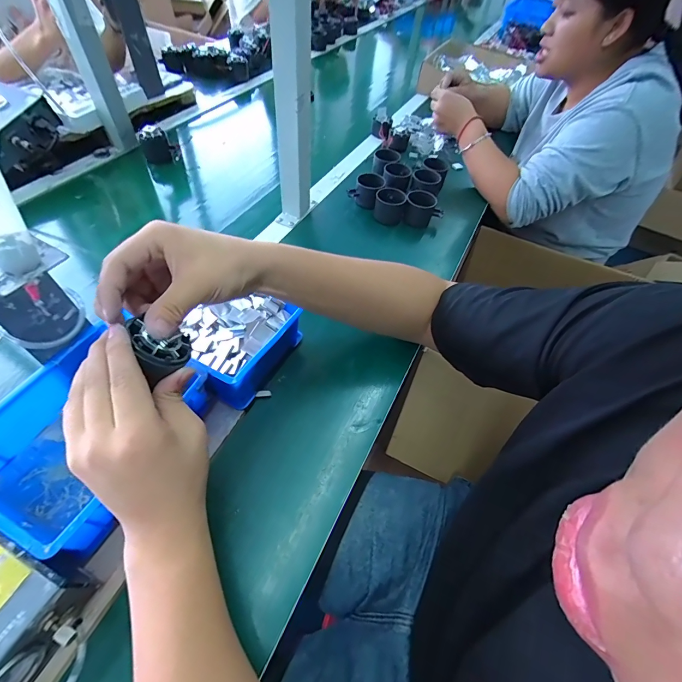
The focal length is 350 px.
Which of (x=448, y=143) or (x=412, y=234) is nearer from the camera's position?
(x=412, y=234)

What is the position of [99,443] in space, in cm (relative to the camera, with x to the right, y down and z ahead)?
(-15.9, 6.8, 23.2)

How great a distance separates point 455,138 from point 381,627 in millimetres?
877

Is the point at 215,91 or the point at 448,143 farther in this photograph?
the point at 215,91

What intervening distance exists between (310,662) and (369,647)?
0.094 metres

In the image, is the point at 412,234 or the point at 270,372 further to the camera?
the point at 412,234

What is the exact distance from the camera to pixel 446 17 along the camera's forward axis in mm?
2049

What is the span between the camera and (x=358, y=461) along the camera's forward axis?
1.356 feet

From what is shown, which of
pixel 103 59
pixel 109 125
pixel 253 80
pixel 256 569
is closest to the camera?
pixel 256 569

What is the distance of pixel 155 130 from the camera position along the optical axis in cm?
71.5

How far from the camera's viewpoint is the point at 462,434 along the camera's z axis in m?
0.566

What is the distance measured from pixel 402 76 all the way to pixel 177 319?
2.670 m

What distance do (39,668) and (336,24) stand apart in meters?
1.801

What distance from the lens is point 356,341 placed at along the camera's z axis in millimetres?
509

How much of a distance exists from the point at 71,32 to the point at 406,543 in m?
0.979

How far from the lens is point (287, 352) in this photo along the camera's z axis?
480 millimetres

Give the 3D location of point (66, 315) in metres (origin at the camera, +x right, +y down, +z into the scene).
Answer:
(-0.282, -0.026, 0.362)

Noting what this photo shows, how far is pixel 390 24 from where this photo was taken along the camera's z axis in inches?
66.17

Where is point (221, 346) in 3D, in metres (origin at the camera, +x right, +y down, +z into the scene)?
(-0.143, 0.007, 0.422)

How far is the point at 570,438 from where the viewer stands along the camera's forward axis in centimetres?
26.4

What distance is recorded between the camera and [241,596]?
0.316 meters

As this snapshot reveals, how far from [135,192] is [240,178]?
1175mm

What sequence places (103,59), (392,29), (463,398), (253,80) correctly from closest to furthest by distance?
(463,398) → (103,59) → (253,80) → (392,29)
